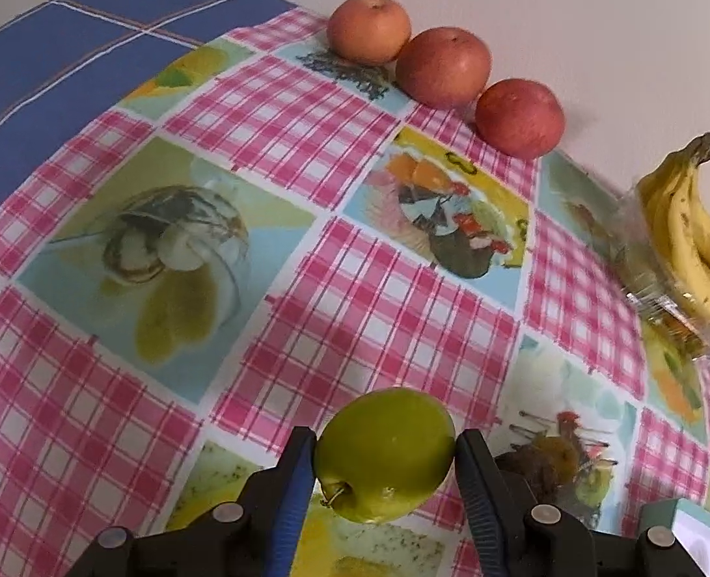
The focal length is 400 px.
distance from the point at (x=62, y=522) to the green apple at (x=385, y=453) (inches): 5.2
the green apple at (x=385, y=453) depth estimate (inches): 3.9
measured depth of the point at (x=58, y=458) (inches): 4.6
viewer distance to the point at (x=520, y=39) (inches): 12.4
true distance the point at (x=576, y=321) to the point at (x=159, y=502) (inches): 10.3
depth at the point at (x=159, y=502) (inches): 4.9
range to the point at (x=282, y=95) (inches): 10.1
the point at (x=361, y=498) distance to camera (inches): 3.9
